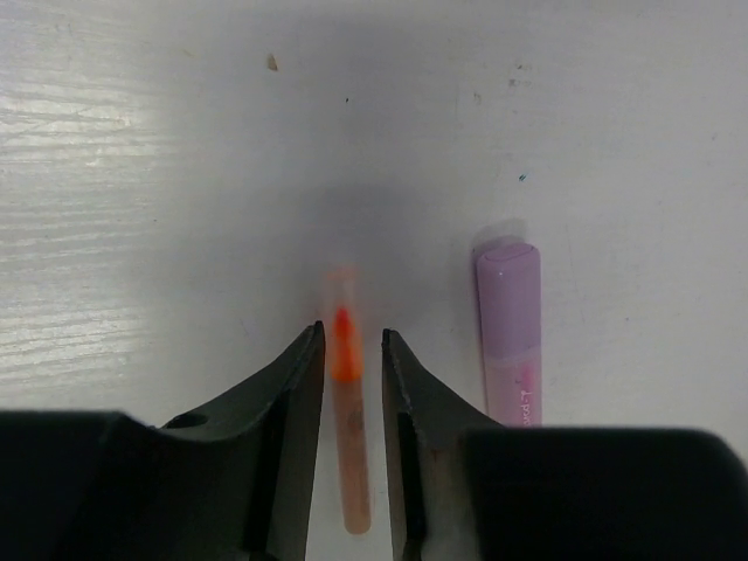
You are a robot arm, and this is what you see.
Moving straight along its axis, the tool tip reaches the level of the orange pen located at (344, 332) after 1 centimeter.
